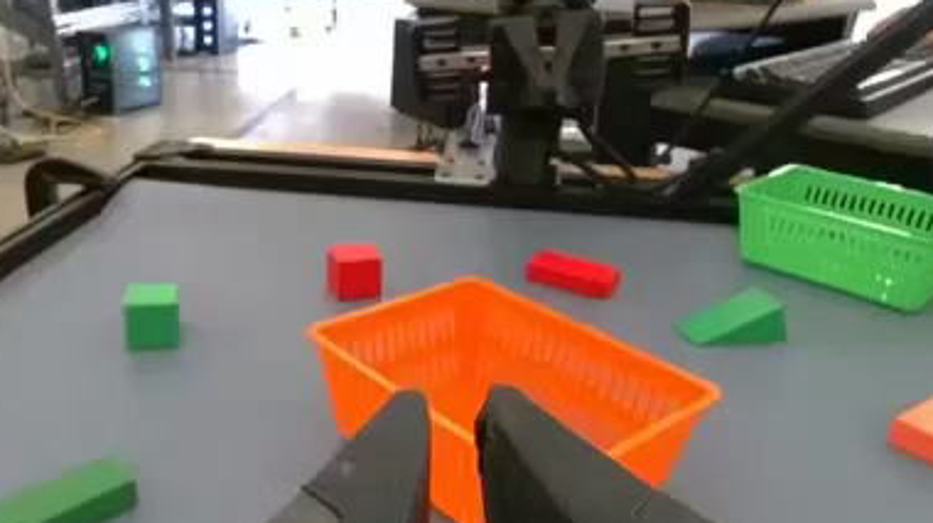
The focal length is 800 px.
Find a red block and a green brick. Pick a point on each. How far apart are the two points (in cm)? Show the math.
Red block: pixel (558, 268), depth: about 55.6 cm
Green brick: pixel (57, 509), depth: about 31.9 cm
Offset across the image: about 27.5 cm
Depth offset = 55.6 - 31.9 = 23.7 cm
Distance = sqrt(offset across the image^2 + depth offset^2) = sqrt(27.5^2 + 23.7^2) = 36.3 cm
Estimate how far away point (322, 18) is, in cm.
537.3
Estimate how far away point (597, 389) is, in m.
0.37
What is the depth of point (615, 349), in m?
0.36
